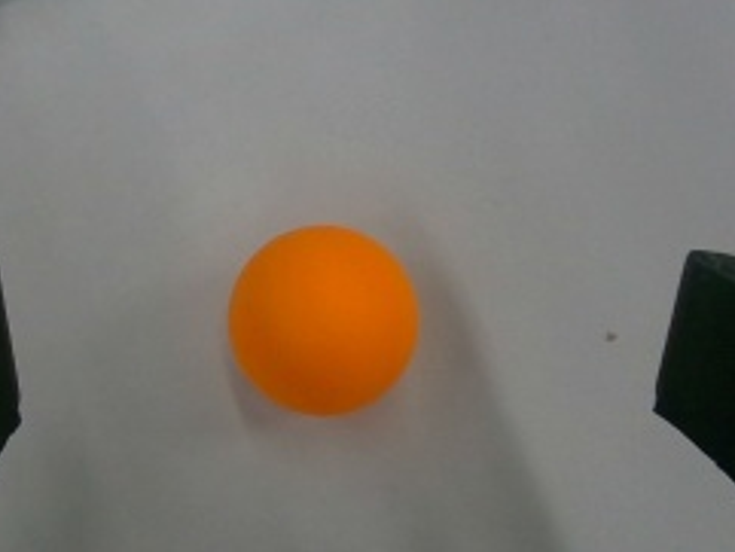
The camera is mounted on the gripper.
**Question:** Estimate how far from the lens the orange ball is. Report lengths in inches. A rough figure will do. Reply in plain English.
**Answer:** The depth is 5 in.

